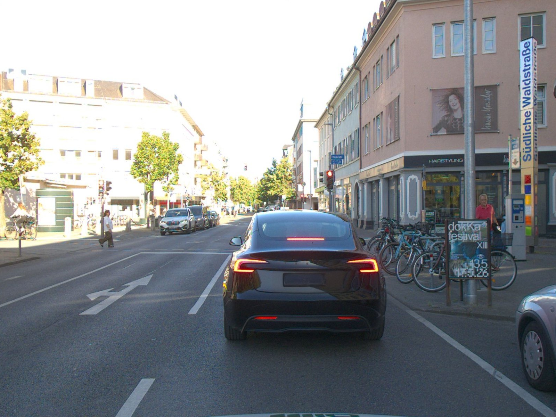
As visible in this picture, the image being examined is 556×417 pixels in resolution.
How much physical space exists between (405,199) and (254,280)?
2260cm

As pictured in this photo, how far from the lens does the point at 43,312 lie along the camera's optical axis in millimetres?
8404

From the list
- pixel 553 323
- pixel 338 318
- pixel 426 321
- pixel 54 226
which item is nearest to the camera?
pixel 553 323

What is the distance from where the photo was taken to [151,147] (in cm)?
4354

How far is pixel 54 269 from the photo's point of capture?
48.8ft

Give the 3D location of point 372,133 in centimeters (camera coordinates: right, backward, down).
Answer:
(600, -3562, -454)

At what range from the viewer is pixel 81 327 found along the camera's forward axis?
720 centimetres

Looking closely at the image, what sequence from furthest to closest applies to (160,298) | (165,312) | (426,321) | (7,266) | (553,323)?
(7,266)
(160,298)
(165,312)
(426,321)
(553,323)

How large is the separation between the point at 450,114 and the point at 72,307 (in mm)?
21947

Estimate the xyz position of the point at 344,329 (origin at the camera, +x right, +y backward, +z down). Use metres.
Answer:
(0.69, -5.75, 1.18)

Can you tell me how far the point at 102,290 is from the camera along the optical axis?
416 inches

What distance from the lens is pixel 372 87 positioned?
3551cm

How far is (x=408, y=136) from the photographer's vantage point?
1074 inches

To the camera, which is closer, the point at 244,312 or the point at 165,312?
the point at 244,312

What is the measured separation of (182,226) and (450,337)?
28974 mm

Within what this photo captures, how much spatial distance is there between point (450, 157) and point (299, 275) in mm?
22436

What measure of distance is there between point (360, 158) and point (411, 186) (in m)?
12.9

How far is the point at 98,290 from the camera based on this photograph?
10.6 meters

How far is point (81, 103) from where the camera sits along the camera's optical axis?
79.5 metres

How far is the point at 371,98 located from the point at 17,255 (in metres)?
23.5

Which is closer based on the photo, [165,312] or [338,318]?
[338,318]

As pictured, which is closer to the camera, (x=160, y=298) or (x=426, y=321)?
(x=426, y=321)

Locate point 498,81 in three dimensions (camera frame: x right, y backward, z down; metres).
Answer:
(10.24, -25.92, -5.64)
